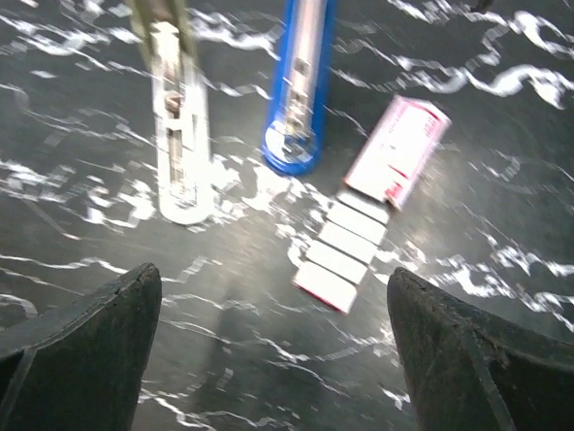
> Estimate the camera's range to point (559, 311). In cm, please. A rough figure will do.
26cm
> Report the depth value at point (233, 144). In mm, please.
275mm
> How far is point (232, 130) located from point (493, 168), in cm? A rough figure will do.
17cm
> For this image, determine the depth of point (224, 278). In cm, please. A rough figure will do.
26cm
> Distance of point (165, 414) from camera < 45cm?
Yes
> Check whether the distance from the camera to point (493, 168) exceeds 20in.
No
